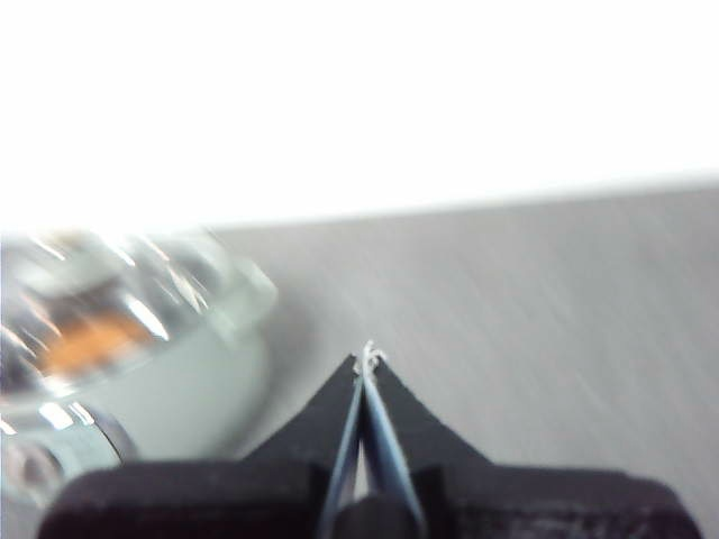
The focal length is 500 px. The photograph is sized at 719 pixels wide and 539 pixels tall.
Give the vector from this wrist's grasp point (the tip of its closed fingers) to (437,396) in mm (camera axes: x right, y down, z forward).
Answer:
(60, 85, 325)

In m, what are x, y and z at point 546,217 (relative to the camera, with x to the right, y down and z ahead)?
(0.241, -0.069, 0.687)

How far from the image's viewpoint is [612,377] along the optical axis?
0.43 m

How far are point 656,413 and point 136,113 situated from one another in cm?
77.1

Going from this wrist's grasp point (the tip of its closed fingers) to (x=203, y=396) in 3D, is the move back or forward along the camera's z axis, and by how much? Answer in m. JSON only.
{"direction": "forward", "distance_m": 0.279}

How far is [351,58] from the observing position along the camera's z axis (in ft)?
2.23

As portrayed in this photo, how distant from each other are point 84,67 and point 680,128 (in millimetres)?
839

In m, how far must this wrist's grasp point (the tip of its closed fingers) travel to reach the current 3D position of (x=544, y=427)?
0.33

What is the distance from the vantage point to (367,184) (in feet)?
2.58

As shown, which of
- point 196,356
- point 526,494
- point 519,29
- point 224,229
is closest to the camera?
point 526,494

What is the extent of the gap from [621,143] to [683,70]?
4.32 inches

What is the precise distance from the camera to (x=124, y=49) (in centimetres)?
72.1

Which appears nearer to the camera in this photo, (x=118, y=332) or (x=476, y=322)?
(x=118, y=332)

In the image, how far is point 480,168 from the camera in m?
0.74

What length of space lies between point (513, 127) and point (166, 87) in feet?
1.65

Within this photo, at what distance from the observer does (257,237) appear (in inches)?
30.73

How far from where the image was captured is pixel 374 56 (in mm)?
672

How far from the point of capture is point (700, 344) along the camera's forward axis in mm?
448

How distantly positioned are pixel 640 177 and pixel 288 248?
1.682 ft

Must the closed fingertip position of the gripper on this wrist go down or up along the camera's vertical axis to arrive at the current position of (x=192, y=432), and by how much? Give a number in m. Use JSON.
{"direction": "down", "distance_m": 0.100}

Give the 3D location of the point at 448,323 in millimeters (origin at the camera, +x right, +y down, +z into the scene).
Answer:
(84, 59, 531)

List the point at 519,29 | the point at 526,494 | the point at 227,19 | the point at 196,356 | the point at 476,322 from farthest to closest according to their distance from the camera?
the point at 227,19 → the point at 519,29 → the point at 476,322 → the point at 196,356 → the point at 526,494

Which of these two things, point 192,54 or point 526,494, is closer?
point 526,494

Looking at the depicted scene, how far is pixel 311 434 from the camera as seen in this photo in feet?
0.29

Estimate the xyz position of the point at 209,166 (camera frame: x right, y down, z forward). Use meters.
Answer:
(-0.253, -0.161, 0.809)

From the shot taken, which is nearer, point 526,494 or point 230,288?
point 526,494
